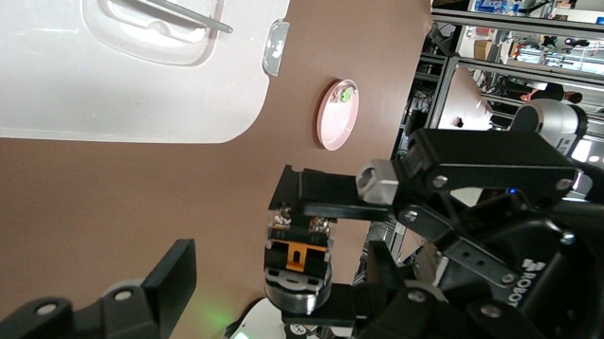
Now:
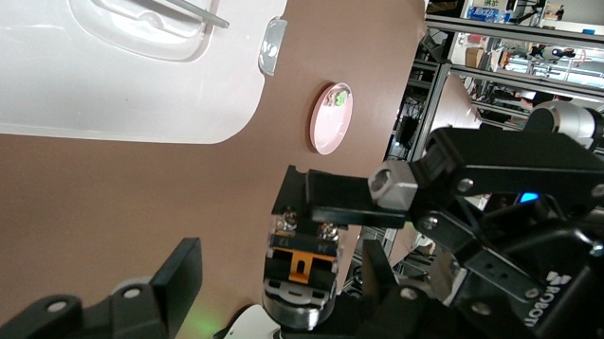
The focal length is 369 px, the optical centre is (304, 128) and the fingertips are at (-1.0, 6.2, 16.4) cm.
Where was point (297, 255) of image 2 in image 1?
[292, 246]
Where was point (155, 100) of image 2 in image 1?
[165, 103]
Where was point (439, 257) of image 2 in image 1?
[426, 247]
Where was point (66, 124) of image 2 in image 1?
[81, 128]
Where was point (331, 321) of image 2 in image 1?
[328, 307]
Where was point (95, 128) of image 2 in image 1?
[108, 131]
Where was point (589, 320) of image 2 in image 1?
[561, 302]
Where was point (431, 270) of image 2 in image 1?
[419, 259]
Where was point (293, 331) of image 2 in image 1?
[293, 316]
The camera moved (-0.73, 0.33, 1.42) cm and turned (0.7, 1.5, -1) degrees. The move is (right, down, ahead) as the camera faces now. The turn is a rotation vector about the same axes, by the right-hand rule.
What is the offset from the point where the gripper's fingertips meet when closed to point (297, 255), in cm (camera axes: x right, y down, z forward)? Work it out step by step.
In image 1: (292, 246)
Lens distortion: small
Without the rotation = (292, 246) rotated by (-0.7, -1.5, 1) degrees = (280, 251)
Disparity in x = 280 − 297 = -17 px
Pixels from centre = 280 − 304 = -24 px
Depth = (focal length × move right − pixels from centre × move ahead) ÷ disparity = (369 × (-0.73) − (-24) × 1.42) ÷ (-17) = (-269.37 − (-34.08)) ÷ (-17) = -235.29 ÷ (-17) = 13.8 cm
Right of the camera = (x − centre x) × depth ÷ focal length = (297 − 304) × 13.8 ÷ 369 = -0.3 cm
Down from the camera = (y − centre y) × depth ÷ focal length = (255 − 128) × 13.8 ÷ 369 = 4.7 cm
From the fingertips = (right, down, depth) − fingertips = (-0.3, 4.7, 13.8) − (-1.0, 6.2, 16.4) = (0.7, -1.5, -2.6) cm
Would the fingertips close on that exact spot? maybe
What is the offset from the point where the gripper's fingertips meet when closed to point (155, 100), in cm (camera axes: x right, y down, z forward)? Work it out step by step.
In image 1: (165, 103)
Lens distortion: small
Without the rotation = (165, 103) rotated by (-0.7, -1.5, 1) degrees = (154, 105)
Disparity in y = 105 − 100 = 5 px, too small to triangulate
Depth ≈ 30.6 cm
Right of the camera = (x − centre x) × depth ÷ focal length = (155 − 304) × 30.6 ÷ 369 = -12.4 cm
Down from the camera = (y − centre y) × depth ÷ focal length = (100 − 128) × 30.6 ÷ 369 = -2.3 cm
From the fingertips = (right, down, depth) − fingertips = (-12.4, -2.3, 30.6) − (-1.0, 6.2, 16.4) = (-11.4, -8.5, 14.2) cm
Would the fingertips close on that exact spot? no
